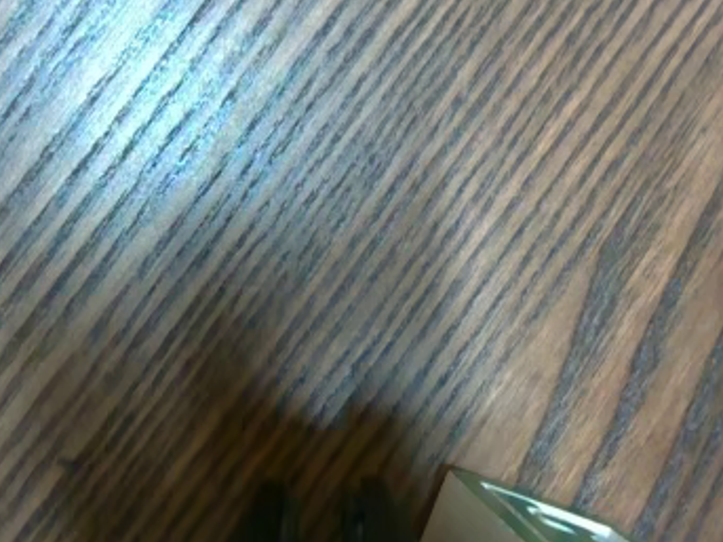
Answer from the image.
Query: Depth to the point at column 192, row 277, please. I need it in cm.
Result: 9.7
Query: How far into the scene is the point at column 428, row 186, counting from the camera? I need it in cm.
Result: 10.4
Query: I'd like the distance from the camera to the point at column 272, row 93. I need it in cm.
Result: 9.9
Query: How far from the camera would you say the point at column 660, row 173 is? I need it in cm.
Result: 11.2
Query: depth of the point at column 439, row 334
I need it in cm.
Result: 10.5
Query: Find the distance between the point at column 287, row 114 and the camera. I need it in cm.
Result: 9.9
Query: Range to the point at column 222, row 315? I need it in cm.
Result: 9.8
